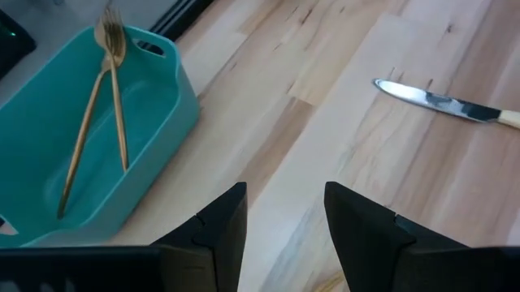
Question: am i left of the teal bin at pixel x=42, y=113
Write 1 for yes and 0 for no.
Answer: 0

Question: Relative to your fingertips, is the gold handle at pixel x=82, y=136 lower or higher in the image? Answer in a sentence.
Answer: In the image, the gold handle at pixel x=82, y=136 appears higher than the fingertips.

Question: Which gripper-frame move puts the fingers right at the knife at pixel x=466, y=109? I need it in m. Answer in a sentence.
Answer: Expressed in the hand's own frame, the displacement to the knife at pixel x=466, y=109 is 0.170 meters right, 0.009 meters up and 0.133 meters forward.

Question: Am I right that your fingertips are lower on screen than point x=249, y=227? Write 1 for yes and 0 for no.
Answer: 0.

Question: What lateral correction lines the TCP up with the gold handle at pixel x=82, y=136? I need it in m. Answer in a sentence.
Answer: Lining my fingers up with the gold handle at pixel x=82, y=136 takes a sideways move of 0.191 meters left.

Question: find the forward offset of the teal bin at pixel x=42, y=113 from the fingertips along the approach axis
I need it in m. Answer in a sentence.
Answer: Only counting the approach direction, the teal bin at pixel x=42, y=113 is forward of the fingertip plane by 0.165 meters.

